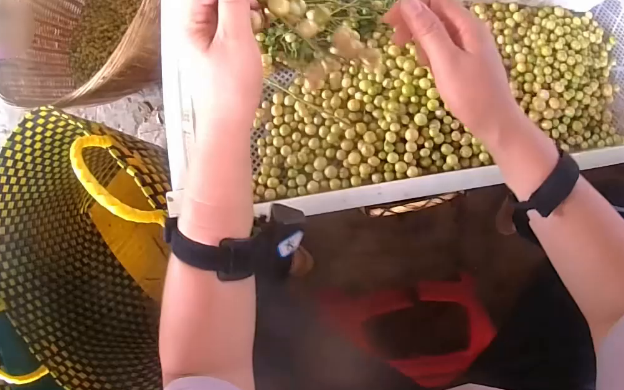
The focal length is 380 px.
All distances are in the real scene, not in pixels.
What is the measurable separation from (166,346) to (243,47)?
0.250 m

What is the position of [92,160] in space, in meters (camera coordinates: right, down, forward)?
(-0.643, -0.095, 0.983)

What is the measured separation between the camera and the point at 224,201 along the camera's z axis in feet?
0.900

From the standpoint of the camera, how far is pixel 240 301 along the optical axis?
31.7 cm

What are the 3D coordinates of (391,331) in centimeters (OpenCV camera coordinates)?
(16.6, 29.0, 76.7)

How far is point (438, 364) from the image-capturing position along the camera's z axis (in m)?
0.545

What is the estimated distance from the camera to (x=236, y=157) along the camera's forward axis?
0.266m

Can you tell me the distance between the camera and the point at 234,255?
0.287 m

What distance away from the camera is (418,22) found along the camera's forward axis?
0.245 m

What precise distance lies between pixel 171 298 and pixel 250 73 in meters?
0.187

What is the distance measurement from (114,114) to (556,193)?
1.233m

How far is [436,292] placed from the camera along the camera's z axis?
81.3 cm

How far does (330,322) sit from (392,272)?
192 millimetres

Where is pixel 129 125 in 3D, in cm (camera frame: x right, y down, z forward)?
(-59.6, -22.2, 112.9)

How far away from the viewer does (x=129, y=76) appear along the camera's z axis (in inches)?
28.90

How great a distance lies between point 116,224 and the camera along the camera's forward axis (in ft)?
3.494
